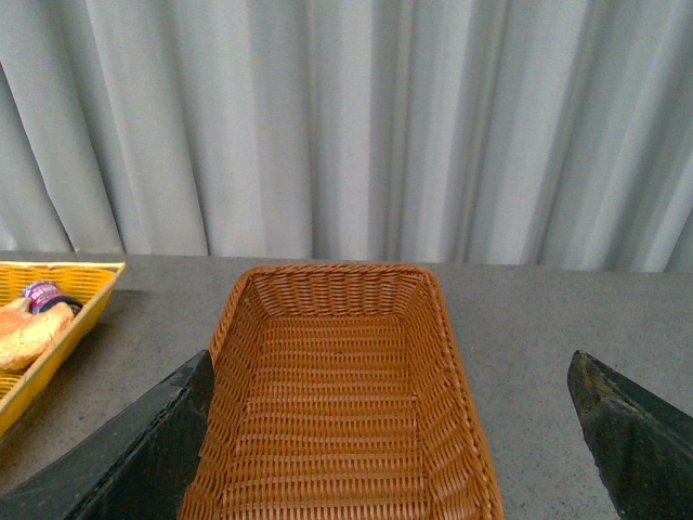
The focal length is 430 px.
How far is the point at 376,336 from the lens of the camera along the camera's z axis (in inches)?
20.55

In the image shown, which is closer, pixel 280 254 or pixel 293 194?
pixel 293 194

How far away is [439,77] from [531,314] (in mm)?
346

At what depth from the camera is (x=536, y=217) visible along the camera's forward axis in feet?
2.199

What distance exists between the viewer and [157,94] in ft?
1.861

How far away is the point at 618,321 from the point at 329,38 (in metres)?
0.534

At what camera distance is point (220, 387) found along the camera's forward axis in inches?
15.68

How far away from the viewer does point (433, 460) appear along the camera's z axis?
367 millimetres

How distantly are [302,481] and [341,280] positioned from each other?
0.253 m

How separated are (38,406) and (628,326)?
702mm

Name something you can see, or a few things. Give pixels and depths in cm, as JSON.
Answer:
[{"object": "basket", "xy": [227, 326], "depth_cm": 44.7}]

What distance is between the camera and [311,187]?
0.669 metres

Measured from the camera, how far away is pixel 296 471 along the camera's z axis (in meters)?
0.365

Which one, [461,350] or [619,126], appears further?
[619,126]

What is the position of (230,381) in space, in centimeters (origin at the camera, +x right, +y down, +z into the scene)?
(-11.4, 11.4, 41.9)

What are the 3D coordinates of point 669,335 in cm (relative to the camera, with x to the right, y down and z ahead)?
(41.4, 9.0, 54.7)

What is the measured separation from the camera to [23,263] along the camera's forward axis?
0.572 metres

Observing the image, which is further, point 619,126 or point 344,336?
point 619,126
